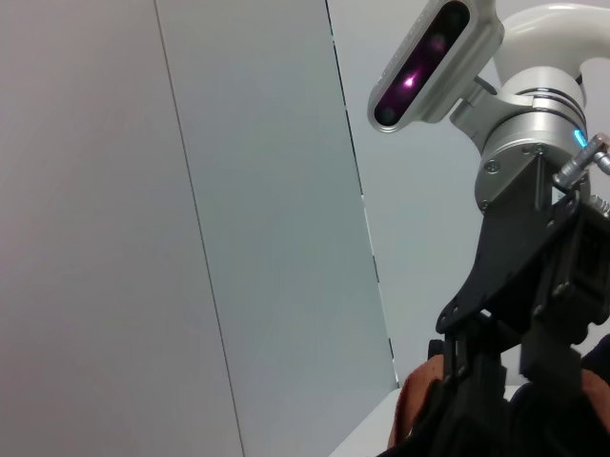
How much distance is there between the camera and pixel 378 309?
956 millimetres

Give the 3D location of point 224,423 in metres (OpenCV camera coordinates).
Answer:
(-0.075, 0.195, 0.591)

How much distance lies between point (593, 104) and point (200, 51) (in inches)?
20.58

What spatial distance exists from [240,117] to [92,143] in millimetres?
228

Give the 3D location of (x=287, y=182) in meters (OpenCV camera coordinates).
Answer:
(-0.015, -0.064, 0.756)

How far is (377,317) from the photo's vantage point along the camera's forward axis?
952 mm

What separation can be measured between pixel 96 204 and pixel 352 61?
0.57 metres

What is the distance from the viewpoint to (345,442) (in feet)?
2.62

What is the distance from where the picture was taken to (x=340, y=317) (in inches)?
33.07

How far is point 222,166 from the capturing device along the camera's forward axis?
0.64m

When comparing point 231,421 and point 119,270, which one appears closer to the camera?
point 119,270

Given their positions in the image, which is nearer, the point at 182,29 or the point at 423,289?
the point at 182,29

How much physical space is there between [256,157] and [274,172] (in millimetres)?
39

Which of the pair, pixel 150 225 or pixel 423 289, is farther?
pixel 423 289

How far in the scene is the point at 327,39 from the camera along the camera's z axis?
35.84 inches

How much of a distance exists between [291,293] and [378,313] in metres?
0.27

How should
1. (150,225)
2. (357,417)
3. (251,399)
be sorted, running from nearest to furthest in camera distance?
1. (150,225)
2. (251,399)
3. (357,417)

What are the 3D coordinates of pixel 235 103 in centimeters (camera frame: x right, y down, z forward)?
(-7.3, -14.9, 67.6)

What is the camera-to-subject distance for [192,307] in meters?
0.57

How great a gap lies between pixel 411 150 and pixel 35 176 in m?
0.60

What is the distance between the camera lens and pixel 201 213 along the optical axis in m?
0.60

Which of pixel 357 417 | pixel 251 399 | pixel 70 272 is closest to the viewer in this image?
pixel 70 272

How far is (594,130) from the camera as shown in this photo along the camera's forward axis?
2.589 feet
